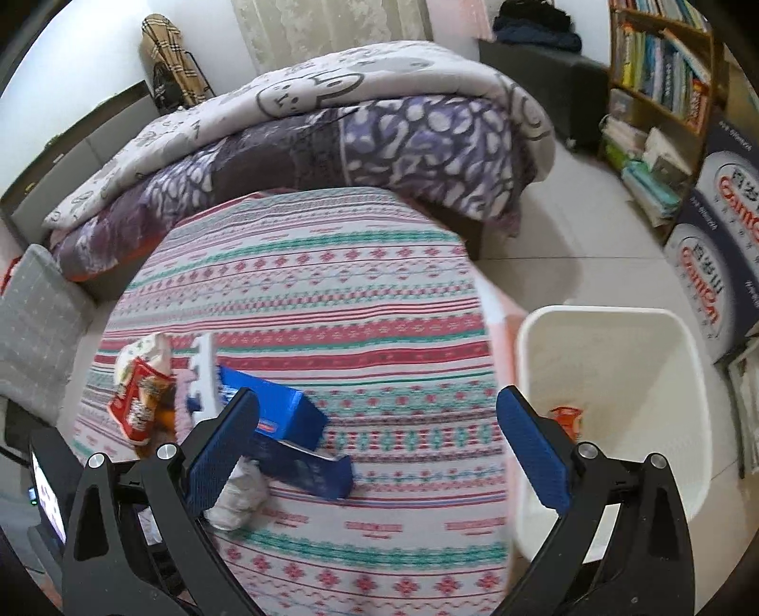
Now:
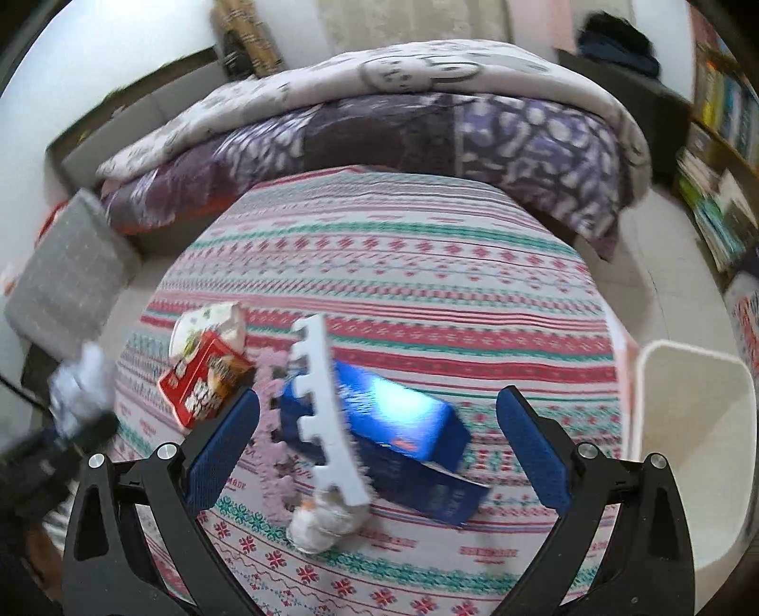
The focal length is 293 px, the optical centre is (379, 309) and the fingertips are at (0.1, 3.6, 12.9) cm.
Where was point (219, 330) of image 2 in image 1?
[148, 357]
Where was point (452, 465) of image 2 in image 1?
[313, 446]
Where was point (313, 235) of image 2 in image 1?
[217, 264]
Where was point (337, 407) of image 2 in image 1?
[218, 403]
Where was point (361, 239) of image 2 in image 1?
[252, 261]
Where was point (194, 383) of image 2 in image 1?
[131, 402]
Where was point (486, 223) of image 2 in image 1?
[361, 226]
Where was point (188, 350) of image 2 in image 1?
[124, 376]
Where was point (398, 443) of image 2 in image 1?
[260, 427]
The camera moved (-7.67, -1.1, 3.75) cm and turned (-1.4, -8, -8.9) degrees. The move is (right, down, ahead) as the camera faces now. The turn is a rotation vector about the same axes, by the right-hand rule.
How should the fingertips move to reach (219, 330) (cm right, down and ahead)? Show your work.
Match in image 1: (148, 357)
Lens distortion: too large to triangulate
Estimated depth ≈ 25.1 cm
Right of the camera ≈ -15.4 cm
Down from the camera ≈ 2.0 cm
From the fingertips = (right, down, depth) − fingertips = (-15.4, 2.0, 25.1) − (0.1, 3.6, 12.9) = (-15.5, -1.6, 12.2) cm
If I closed now, would that point be between the fingertips? no
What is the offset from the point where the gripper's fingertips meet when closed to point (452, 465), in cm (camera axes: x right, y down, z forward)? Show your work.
Match in image 1: (313, 446)
Lens distortion: too large to triangulate
Estimated depth ≈ 15.2 cm
Right of the camera ≈ 4.3 cm
Down from the camera ≈ 9.2 cm
From the fingertips = (right, down, depth) − fingertips = (4.3, 9.2, 15.2) − (0.1, 3.6, 12.9) = (4.2, 5.6, 2.3) cm
If I closed now, would that point be between the fingertips? no
